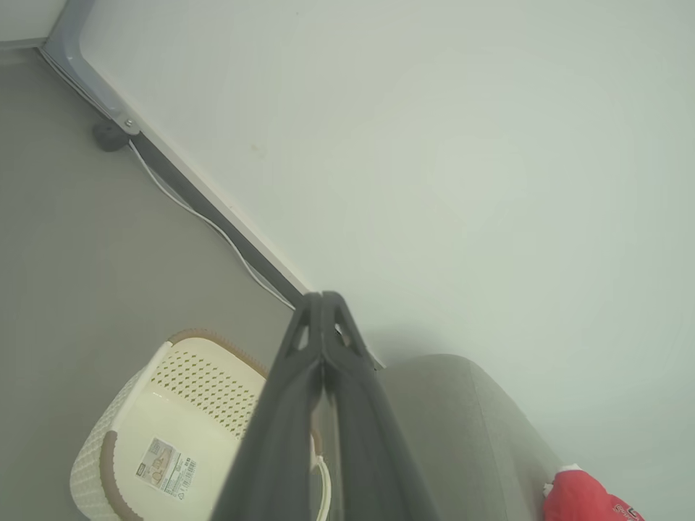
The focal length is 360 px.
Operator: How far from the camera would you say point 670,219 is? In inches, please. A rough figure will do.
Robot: 28 in.
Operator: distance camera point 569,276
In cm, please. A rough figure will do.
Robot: 80 cm.
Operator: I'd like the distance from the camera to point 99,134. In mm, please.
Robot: 657 mm.
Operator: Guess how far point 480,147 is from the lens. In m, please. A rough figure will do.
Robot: 0.68 m.
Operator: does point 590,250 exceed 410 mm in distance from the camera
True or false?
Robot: True.
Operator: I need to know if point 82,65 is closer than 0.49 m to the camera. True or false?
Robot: False.
